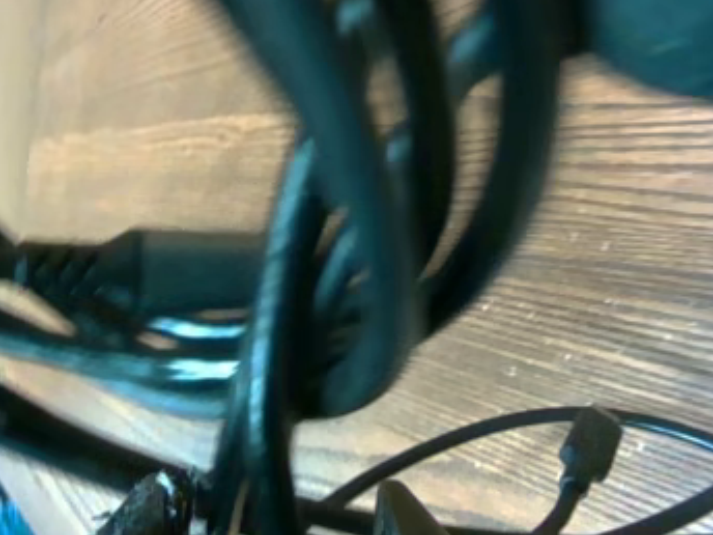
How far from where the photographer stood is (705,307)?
226 mm

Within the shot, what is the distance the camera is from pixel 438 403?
0.301 m

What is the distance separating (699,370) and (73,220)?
61.0 centimetres

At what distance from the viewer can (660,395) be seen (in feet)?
0.767

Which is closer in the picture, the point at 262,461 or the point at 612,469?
the point at 262,461

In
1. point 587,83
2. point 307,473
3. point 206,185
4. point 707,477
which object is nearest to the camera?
point 707,477

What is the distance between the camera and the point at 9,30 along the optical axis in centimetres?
79.8

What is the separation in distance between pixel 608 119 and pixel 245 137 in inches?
9.73

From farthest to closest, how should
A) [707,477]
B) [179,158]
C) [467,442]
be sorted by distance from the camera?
[179,158]
[467,442]
[707,477]

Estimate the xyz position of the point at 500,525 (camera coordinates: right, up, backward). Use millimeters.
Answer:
(56, -102, -274)

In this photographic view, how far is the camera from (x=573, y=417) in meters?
0.255

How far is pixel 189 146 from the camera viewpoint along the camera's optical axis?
1.631ft

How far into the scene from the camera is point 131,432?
1.743ft

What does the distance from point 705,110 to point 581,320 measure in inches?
3.21

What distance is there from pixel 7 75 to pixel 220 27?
1.557 feet

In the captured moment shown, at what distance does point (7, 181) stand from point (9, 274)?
84.3 centimetres

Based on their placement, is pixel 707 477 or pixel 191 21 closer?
pixel 707 477

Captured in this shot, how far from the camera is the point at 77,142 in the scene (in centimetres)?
68.6

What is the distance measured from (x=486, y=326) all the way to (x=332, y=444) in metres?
0.113

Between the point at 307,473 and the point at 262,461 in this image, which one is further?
the point at 307,473

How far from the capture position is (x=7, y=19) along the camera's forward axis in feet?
2.609

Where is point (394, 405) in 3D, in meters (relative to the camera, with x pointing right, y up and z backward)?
(0.017, -0.065, -0.320)

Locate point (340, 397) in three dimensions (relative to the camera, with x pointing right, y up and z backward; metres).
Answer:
(-0.002, -0.015, -0.076)
